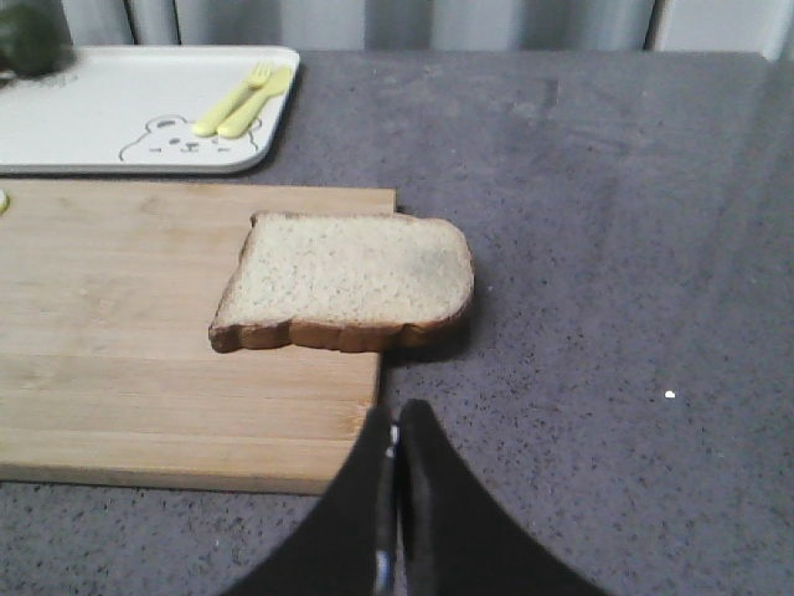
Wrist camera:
the bread @ 331,282 - width = 136 mm
the bread @ 331,282 depth from viewpoint = 339 mm
